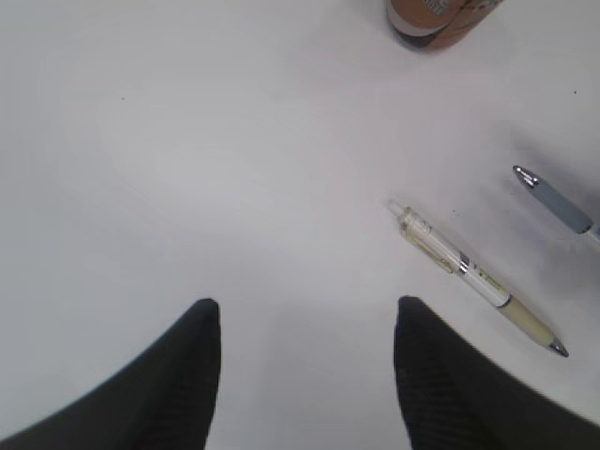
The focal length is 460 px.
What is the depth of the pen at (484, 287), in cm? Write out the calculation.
True size ~ 14.4 cm
Opposite edges: (389, 207), (565, 356)
Apparent size = sqrt((565 - 389)**2 + (356 - 207)**2) = 231 px
Depth = focal length * true size / apparent size = 460 * 14.4 / 231 = 28.7 cm
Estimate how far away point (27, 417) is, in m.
0.258
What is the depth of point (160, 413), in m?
0.074
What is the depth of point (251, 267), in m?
0.277
